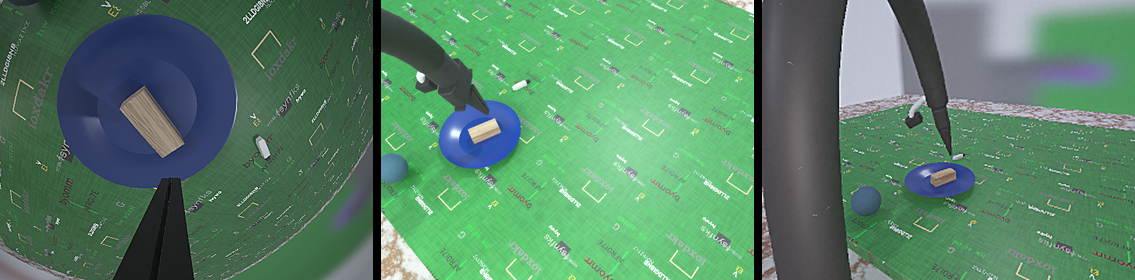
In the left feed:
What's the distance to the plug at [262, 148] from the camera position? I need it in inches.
roughly 9.1 inches
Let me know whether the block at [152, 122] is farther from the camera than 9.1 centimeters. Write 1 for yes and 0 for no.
1
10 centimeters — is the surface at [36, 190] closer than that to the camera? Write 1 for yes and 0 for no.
0
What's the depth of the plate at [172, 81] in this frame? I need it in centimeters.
roughly 16.7 centimeters
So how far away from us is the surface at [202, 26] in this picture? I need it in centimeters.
roughly 14.8 centimeters
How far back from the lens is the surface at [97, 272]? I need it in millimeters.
roughly 384 millimeters
